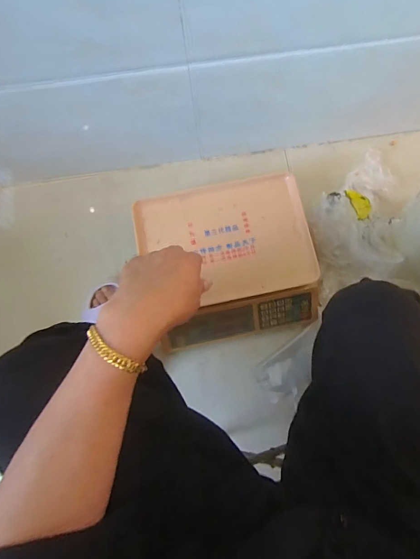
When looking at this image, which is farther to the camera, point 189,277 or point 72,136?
point 72,136

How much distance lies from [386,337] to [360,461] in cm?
12.9

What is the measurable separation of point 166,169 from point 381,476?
73.3 centimetres

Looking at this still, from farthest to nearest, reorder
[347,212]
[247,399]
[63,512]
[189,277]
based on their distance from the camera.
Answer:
[247,399], [347,212], [189,277], [63,512]

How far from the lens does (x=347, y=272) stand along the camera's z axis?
0.713 meters

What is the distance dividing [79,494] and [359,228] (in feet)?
1.910

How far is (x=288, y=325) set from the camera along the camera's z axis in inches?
28.92

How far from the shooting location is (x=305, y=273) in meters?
0.639

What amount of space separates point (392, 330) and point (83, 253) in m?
0.676

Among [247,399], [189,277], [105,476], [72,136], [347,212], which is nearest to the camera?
[105,476]

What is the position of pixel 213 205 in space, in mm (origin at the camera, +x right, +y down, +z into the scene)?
(8, -152, 688)

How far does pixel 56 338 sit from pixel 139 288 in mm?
128

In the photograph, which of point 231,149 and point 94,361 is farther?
point 231,149

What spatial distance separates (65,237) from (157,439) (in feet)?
1.931

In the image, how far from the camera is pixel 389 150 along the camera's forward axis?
30.98 inches

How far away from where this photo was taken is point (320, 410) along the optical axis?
1.274ft

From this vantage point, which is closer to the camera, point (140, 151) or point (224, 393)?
point (224, 393)

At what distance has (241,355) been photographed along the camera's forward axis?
0.744m

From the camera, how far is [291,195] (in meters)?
0.661

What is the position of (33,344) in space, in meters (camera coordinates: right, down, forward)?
(-0.164, 0.059, 0.329)

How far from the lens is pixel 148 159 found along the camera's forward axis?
87.5 centimetres

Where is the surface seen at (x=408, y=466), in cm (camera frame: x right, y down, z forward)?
(19.4, 18.2, 33.4)

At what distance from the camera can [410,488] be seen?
332mm
